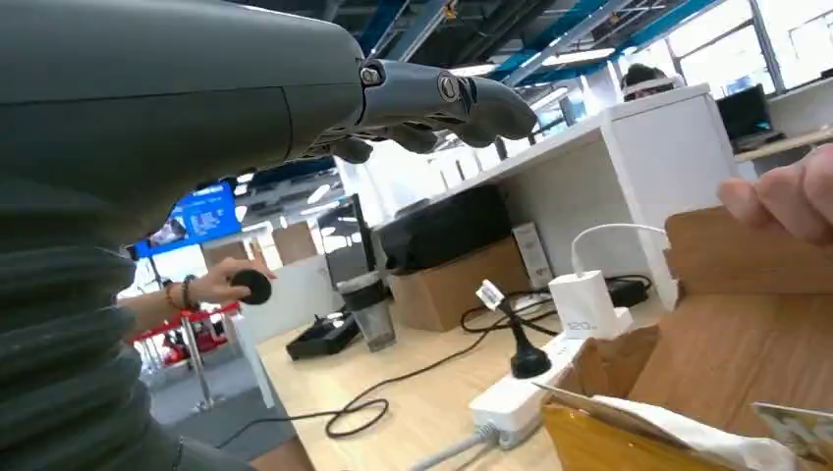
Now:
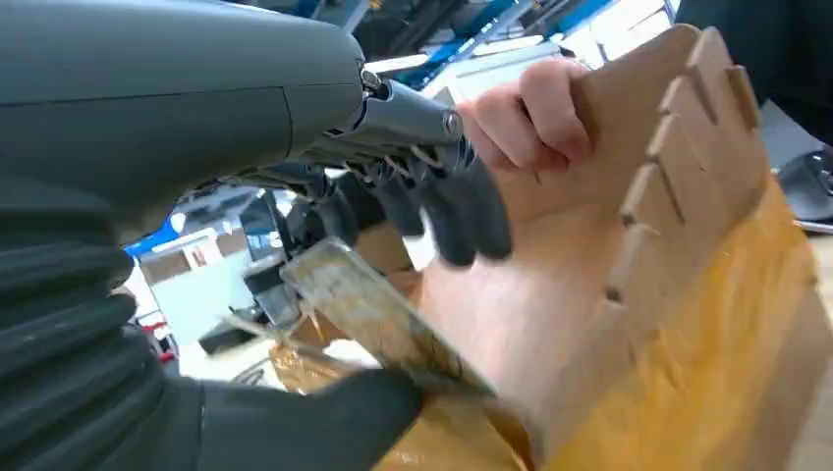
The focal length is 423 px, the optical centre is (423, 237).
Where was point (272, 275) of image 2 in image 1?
[372, 293]
